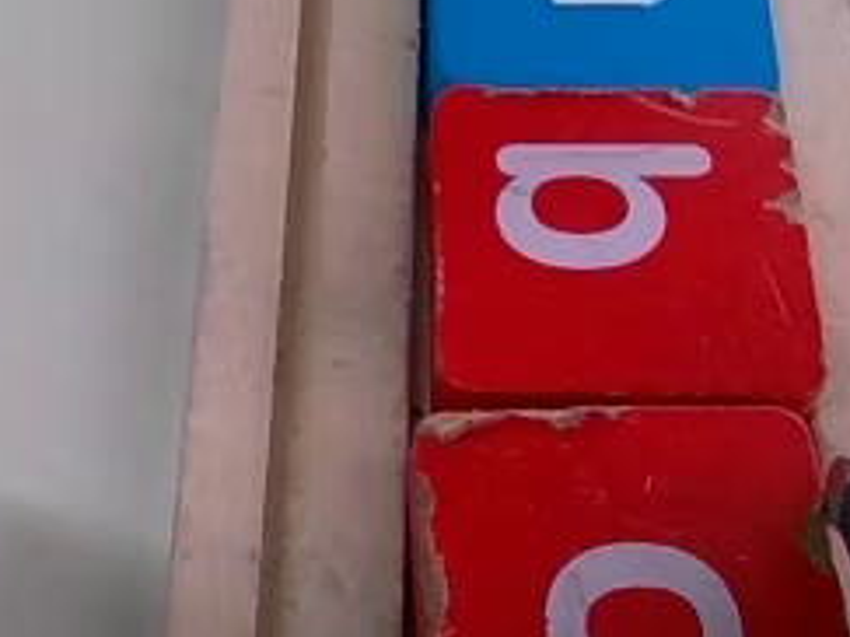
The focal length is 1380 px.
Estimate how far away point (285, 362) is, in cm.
11.9
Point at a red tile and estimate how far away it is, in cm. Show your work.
Position in the image: (634, 624)
Opposite edges: (421, 616), (841, 616)
Span in the image = 841 - 421 = 420 px
Actual span ≈ 3.0 cm
Distance = focal length × actual span / span in the image = 1380 × 3.0 / 420 = 9.9 cm
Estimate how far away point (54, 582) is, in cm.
11.4
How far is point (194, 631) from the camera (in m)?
0.11
